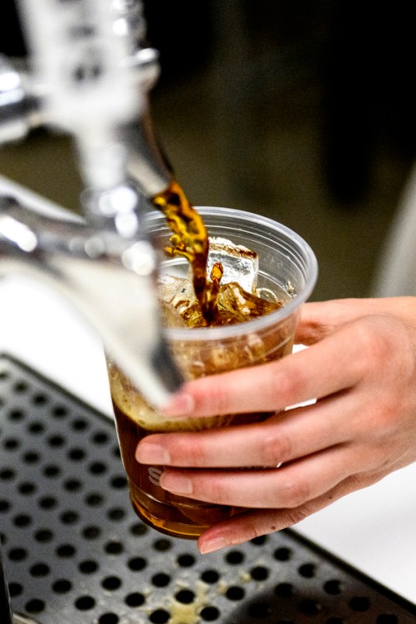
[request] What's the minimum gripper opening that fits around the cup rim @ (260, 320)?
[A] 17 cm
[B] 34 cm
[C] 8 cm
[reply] C
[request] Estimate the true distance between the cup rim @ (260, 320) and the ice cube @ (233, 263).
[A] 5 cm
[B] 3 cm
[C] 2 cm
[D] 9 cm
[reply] D
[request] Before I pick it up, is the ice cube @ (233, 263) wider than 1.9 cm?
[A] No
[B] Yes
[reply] B
